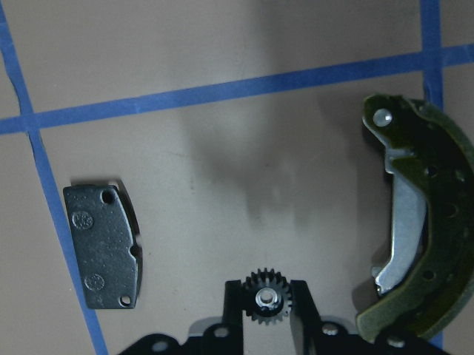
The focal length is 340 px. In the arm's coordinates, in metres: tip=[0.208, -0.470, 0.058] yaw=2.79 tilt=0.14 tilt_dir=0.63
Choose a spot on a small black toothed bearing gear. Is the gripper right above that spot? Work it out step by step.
Small black toothed bearing gear: pixel (267, 291)
Going straight down, the gripper lands at: (265, 301)
Offset right in the image ≈ 0.001 m
Offset up in the image ≈ 0.012 m
Image right, in the arm's axes = (cos(yaw), sin(yaw)) = (cos(2.79), sin(2.79)) = (-0.939, 0.344)
Image up, in the arm's axes = (-sin(yaw), cos(yaw)) = (-0.344, -0.939)
Move = offset right × image right + offset up × image up = 0.001 × (-0.939, 0.344) + 0.012 × (-0.344, -0.939) = (-0.005, -0.011) m
Target = tip + move = (0.208, -0.470) + (-0.005, -0.011) = (0.203, -0.481) m
Length of the move = √((-0.005)² + (-0.011)²) = 0.012 m
Lined up (within 0.02 m)? 0.012 < 0.02, so yes
